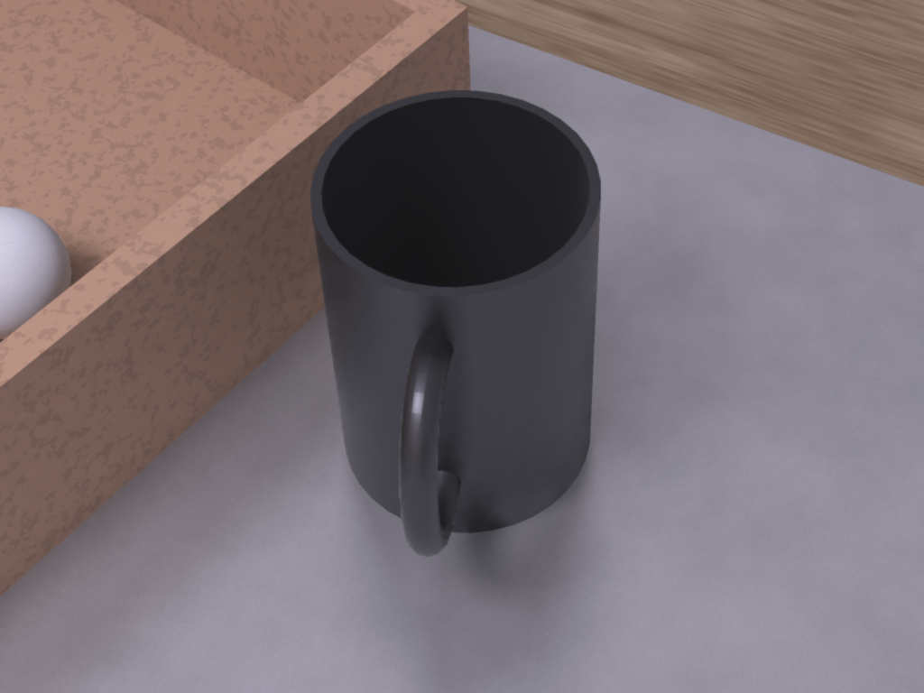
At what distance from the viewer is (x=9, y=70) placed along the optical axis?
64.3cm

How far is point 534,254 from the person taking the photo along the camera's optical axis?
0.51 meters

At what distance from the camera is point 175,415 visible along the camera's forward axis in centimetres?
52.4

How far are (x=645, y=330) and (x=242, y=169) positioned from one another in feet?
0.47

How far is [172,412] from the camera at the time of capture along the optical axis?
1.713 ft

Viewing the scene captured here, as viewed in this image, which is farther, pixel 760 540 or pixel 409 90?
pixel 409 90

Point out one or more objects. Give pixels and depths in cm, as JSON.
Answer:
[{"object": "mug", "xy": [487, 343], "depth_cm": 43.9}]

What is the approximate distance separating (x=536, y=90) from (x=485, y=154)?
15.1 centimetres

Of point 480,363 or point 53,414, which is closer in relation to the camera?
point 480,363

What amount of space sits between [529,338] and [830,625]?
0.411ft

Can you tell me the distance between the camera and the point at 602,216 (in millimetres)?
588

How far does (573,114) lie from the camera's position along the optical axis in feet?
2.04

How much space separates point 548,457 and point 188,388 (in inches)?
4.57

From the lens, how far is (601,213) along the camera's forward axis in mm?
589

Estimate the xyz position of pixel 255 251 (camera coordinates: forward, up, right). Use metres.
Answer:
(0.516, 0.029, -0.063)

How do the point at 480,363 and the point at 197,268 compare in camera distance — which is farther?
the point at 197,268

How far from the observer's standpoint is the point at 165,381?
1.676 feet

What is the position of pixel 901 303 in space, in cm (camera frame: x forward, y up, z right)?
(55.8, 1.4, 14.5)
